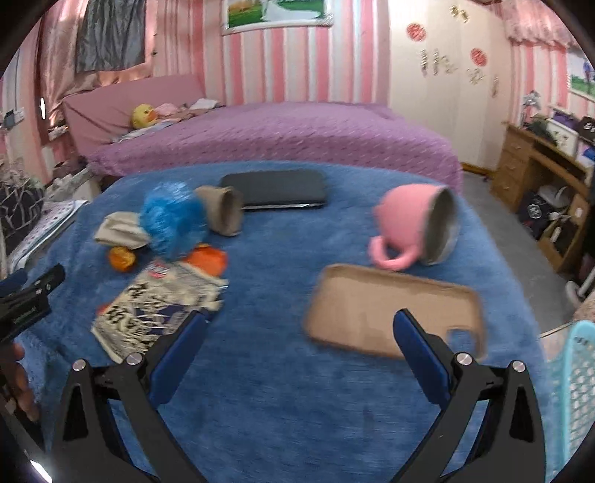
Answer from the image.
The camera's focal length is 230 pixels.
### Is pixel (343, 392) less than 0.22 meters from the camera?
yes

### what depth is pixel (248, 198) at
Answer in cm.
Seen from the camera, pixel (248, 198) lies at a depth of 28.9 centimeters.

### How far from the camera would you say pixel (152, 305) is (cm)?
Pixel (152, 305) is at a depth of 16.7 centimeters.

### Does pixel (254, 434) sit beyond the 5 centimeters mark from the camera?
yes

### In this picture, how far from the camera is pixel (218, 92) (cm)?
Pixel (218, 92) sits 233.5 centimeters from the camera.

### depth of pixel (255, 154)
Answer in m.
Along the camera's viewing axis, pixel (255, 154) is 0.878 meters out.

